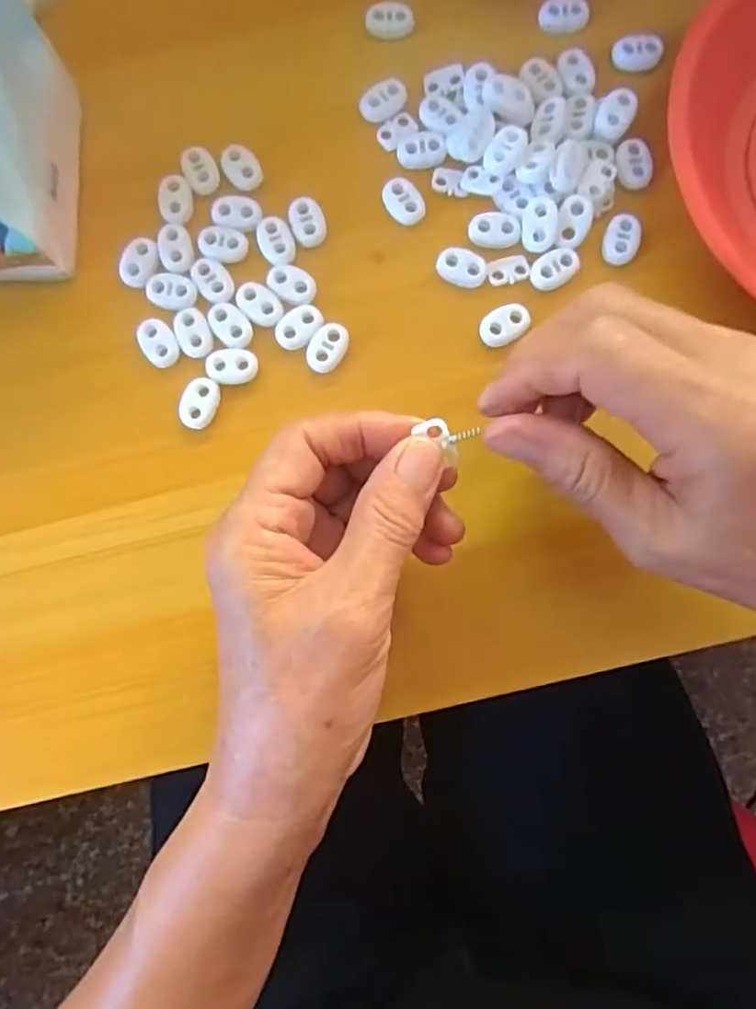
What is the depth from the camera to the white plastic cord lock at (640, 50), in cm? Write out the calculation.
Edge pixels: (610, 53), (663, 53)
Real span parallel to the image plane ≈ 2.4 cm
Span in pixels = 663 - 610 = 53 px
Focal length ≈ 620 px
Depth = focal length * real span / span in pixels = 620 * 2.4 / 53 = 28.1 cm
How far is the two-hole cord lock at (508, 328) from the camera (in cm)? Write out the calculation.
Edge pixels: (480, 338), (529, 313)
Real span parallel to the image plane ≈ 2.4 cm
Span in pixels = sqrt((529 - 480)^2 + (338 - 313)^2) = 55 px
Depth = focal length * real span / span in pixels = 620 * 2.4 / 55 = 27.1 cm
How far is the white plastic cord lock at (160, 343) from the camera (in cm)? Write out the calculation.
Edge pixels: (143, 320), (172, 365)
Real span parallel to the image plane ≈ 2.4 cm
Span in pixels = sqrt((172 - 143)^2 + (365 - 320)^2) = 54 px
Depth = focal length * real span / span in pixels = 620 * 2.4 / 54 = 27.6 cm
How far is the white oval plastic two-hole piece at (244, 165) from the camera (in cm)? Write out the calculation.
Edge pixels: (241, 144), (241, 191)
Real span parallel to the image plane ≈ 2.1 cm
Span in pixels = 191 - 144 = 47 px
Depth = focal length * real span / span in pixels = 620 * 2.1 / 47 = 27.7 cm
